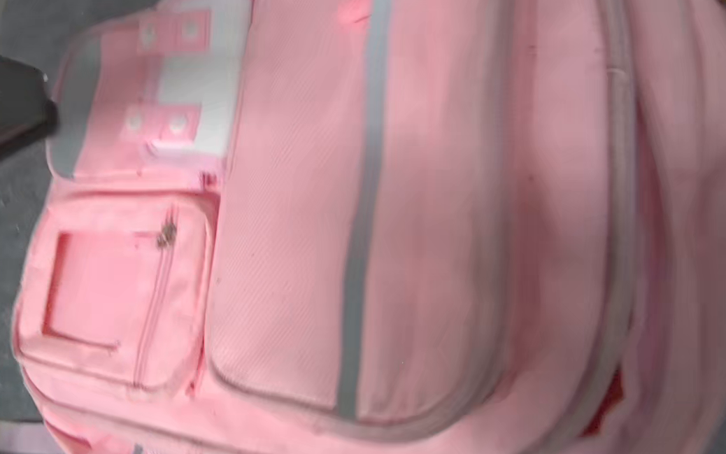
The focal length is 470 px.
what depth is point 120,171 at
=> The distance from the camera to point 120,171 comes out to 292 mm.
How far away from the viewer does point 197,420 sit?
=> The z-distance from the camera to point 197,420 is 232 mm.
Which is nearest the camera out of point 299,105 and point 391,352?
=> In this photo, of point 299,105 and point 391,352, the one closer to the camera is point 391,352.
